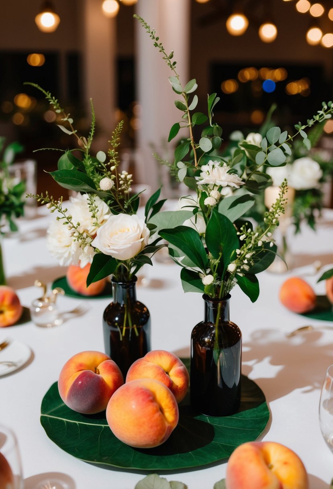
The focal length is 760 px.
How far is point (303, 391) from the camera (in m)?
0.98
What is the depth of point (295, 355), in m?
1.08
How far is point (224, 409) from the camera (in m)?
0.90
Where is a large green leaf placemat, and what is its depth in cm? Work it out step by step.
Pixel: (167, 455)
Edge pixels: (48, 436), (265, 426)
Apparent size = √((265 - 48)² + (436 - 426)²) = 217 px
Real size ≈ 24.7 cm
Depth = focal length × real size / apparent size = 760 × 24.7 / 217 = 86.5 cm
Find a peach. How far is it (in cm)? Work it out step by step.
Pixel: (142, 413)
Edge pixels: (107, 421), (178, 405)
Apparent size = √((178 - 107)² + (421 - 405)²) = 73 px
Real size ≈ 7.6 cm
Depth = focal length × real size / apparent size = 760 × 7.6 / 73 = 79.1 cm
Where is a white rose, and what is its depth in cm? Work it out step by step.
Pixel: (122, 237)
Edge pixels: (92, 244), (148, 229)
Apparent size = √((148 - 92)² + (244 - 229)²) = 58 px
Real size ≈ 6.5 cm
Depth = focal length × real size / apparent size = 760 × 6.5 / 58 = 85.2 cm
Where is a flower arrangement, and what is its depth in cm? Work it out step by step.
Pixel: (97, 208)
Edge pixels: (40, 87), (120, 280)
Apparent size = √((120 - 40)² + (280 - 87)²) = 209 px
Real size ≈ 24.4 cm
Depth = focal length × real size / apparent size = 760 × 24.4 / 209 = 88.7 cm
